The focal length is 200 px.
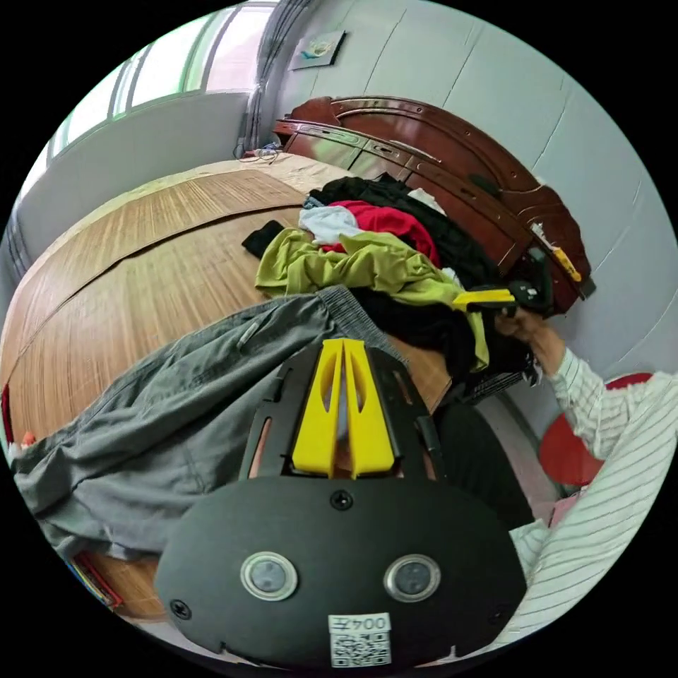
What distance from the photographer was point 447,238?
52.8 cm

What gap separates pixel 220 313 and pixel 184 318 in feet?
0.26

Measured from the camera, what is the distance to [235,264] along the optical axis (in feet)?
1.41

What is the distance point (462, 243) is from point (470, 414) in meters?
0.53

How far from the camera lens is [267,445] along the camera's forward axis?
6.4 cm

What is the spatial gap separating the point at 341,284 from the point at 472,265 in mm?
435

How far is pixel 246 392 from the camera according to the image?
0.27 m

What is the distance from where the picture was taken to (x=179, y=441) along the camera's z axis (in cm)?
20.0

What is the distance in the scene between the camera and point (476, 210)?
67.4 cm

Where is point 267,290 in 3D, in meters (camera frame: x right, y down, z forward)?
(-0.156, -0.116, 0.399)

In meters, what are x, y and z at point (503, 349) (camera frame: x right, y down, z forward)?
(0.510, 0.014, 0.496)

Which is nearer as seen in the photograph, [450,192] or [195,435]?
[195,435]

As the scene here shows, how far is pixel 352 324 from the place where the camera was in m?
0.36

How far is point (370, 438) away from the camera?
6.9 cm

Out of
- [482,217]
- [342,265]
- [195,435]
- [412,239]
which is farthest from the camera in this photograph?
[482,217]

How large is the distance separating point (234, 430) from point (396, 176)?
125.2cm

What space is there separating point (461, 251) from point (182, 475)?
819mm

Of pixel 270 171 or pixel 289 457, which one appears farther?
pixel 270 171

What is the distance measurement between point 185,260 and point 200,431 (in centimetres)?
43.4

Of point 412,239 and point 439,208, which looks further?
point 439,208

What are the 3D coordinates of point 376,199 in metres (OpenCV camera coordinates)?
(0.129, -0.513, 0.588)

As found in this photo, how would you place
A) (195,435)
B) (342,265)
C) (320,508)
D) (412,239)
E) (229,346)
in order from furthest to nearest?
(412,239) → (342,265) → (229,346) → (195,435) → (320,508)

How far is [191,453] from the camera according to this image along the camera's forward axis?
0.20 metres
